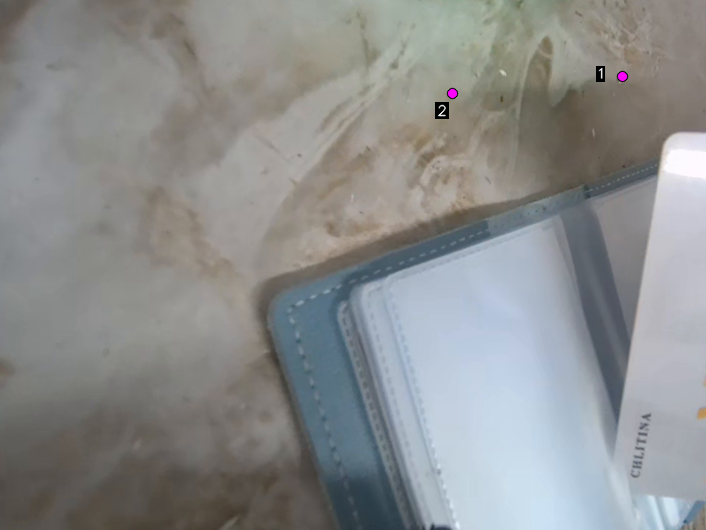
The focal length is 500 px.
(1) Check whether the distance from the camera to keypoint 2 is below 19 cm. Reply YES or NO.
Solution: YES
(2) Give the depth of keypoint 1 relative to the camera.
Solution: The camera sees keypoint 1 at a depth of 16.6 cm.
